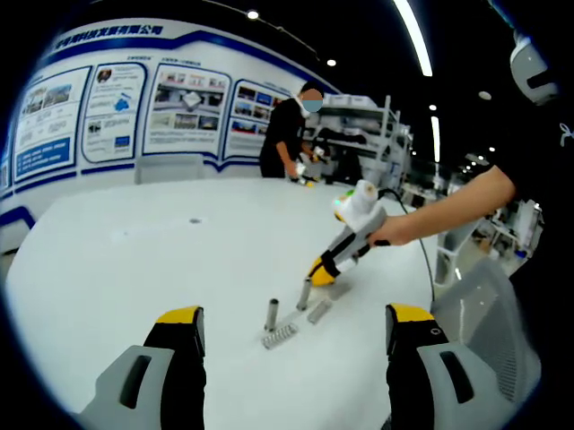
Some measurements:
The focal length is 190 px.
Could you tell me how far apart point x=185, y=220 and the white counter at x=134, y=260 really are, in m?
Roughly 0.228m.
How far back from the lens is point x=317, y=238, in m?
Roughly 0.542m.
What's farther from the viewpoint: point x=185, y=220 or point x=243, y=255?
Point x=185, y=220.
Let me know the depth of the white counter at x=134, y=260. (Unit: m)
Roughly 0.280m.
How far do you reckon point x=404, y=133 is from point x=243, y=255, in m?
Roughly 3.446m.
